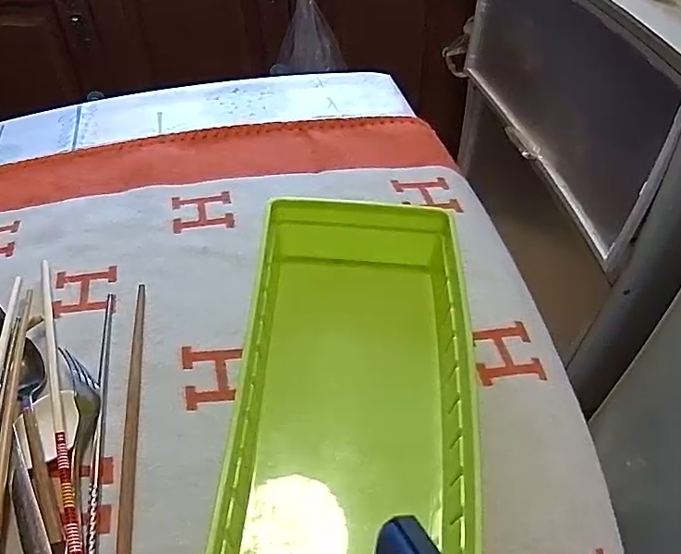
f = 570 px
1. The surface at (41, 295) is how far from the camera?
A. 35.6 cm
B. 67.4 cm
A.
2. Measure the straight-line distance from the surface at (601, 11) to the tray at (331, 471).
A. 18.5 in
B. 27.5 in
B.
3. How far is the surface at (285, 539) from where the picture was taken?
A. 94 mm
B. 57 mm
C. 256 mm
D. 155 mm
C.
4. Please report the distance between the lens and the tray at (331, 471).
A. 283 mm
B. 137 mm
A.
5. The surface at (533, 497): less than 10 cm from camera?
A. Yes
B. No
B.
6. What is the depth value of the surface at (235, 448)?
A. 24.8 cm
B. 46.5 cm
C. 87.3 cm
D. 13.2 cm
A.
